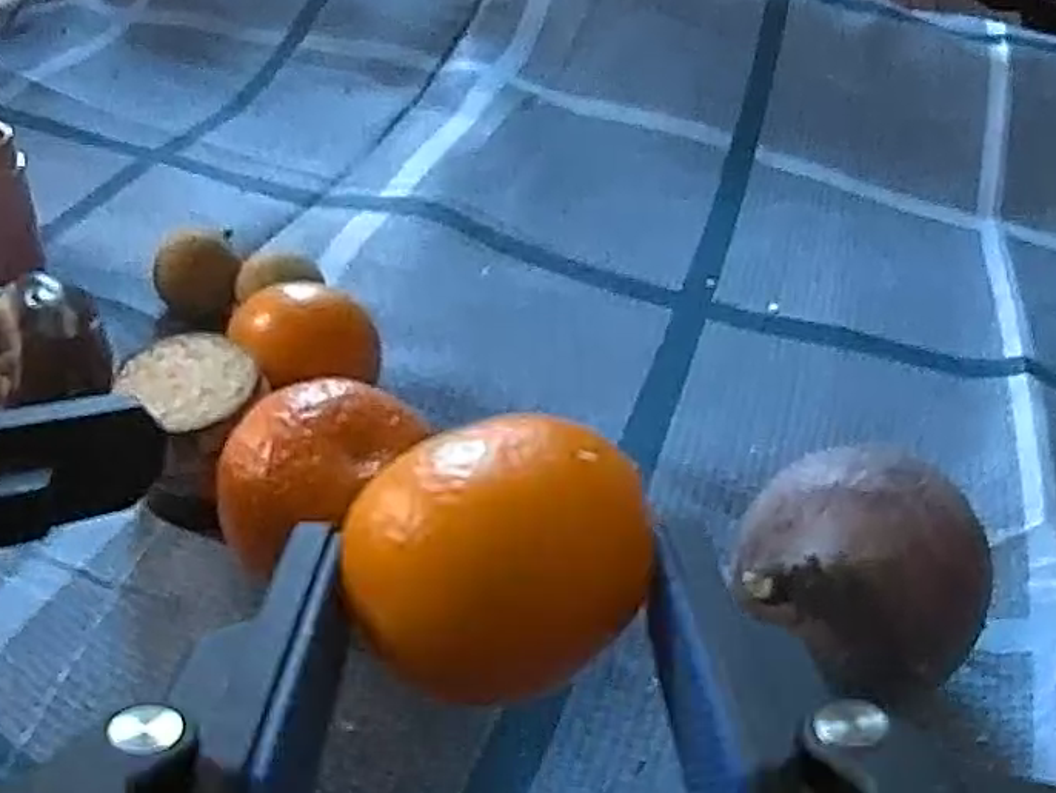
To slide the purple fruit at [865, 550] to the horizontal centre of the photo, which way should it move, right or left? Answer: Left.
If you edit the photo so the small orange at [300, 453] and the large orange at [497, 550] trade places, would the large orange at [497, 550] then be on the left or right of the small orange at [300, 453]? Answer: Left.
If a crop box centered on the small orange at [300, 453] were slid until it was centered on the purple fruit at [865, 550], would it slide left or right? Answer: Right.
